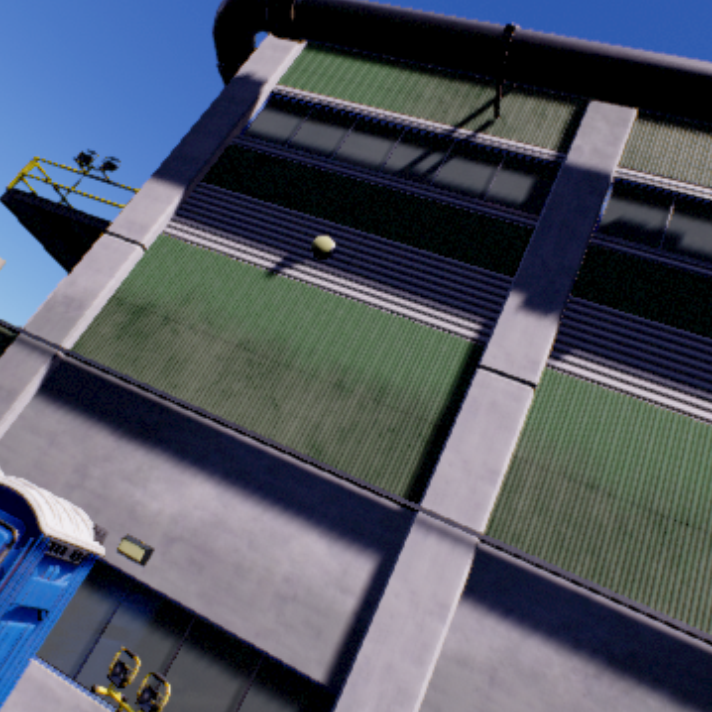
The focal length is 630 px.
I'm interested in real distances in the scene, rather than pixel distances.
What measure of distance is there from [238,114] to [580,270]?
27.1ft

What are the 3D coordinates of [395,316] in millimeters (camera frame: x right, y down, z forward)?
(720, -748, 11275)

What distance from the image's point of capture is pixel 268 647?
9.20 meters

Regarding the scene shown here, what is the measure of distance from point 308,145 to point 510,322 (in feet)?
20.6

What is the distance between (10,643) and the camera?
8585mm

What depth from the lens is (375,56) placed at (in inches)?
575

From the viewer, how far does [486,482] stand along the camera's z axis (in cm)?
953

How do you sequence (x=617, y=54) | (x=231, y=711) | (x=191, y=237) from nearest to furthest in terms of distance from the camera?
1. (x=231, y=711)
2. (x=617, y=54)
3. (x=191, y=237)

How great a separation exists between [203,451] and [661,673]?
7.21 m

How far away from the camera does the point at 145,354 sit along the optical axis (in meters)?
11.7

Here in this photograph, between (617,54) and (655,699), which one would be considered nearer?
(655,699)

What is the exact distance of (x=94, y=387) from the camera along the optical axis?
1150cm

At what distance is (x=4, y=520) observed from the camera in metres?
8.37

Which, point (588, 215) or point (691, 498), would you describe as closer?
point (691, 498)

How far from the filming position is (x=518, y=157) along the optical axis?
12.7 m

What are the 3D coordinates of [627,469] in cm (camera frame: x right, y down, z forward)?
(406, 165, 952)

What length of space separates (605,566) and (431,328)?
4.52 m

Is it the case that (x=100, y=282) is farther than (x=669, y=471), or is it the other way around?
(x=100, y=282)

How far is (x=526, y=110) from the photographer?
13.1 m

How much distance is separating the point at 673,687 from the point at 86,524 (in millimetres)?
8100

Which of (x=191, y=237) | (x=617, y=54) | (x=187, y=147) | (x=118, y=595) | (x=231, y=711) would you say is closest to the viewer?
(x=231, y=711)

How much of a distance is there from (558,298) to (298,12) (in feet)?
27.8

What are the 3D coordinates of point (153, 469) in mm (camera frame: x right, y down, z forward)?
(-3250, 1769, 10633)
